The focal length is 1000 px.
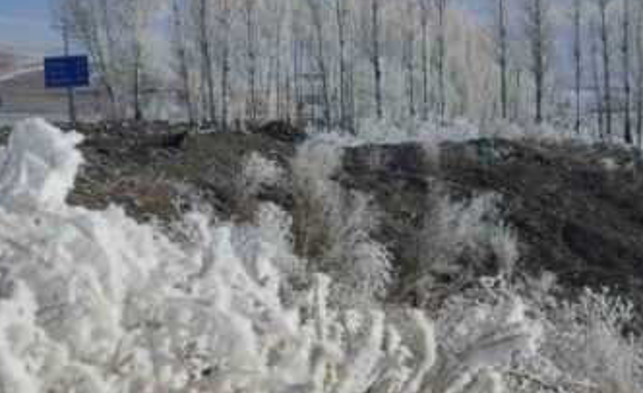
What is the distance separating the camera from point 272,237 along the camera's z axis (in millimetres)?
7605

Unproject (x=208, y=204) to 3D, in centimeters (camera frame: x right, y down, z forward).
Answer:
(-108, 8, 968)

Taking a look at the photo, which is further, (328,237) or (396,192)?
(396,192)

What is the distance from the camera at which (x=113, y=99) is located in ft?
145

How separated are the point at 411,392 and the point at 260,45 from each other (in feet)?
146

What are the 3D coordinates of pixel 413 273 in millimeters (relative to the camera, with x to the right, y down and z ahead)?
(878, 738, 9463)

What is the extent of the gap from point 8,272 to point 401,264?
8.75 m

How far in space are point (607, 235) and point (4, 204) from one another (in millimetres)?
11904

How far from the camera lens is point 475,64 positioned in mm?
54188

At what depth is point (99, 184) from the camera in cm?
940

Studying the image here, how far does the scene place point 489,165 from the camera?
15554 millimetres

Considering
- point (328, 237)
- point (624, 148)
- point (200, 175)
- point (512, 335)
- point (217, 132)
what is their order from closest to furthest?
point (512, 335), point (328, 237), point (200, 175), point (217, 132), point (624, 148)

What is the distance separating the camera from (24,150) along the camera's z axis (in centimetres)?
124

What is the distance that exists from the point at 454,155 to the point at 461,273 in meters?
6.08

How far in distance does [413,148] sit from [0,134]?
6.63 meters

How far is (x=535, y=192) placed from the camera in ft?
46.6

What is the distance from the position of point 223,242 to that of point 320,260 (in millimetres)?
6771

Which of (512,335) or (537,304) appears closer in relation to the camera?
(512,335)

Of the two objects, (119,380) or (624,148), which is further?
(624,148)

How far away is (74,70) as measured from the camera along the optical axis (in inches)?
921

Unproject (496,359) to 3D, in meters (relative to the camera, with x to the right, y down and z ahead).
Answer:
(0.27, 0.25, 1.50)

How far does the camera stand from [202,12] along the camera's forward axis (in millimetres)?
42904

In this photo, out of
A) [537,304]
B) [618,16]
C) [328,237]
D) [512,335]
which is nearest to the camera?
[512,335]
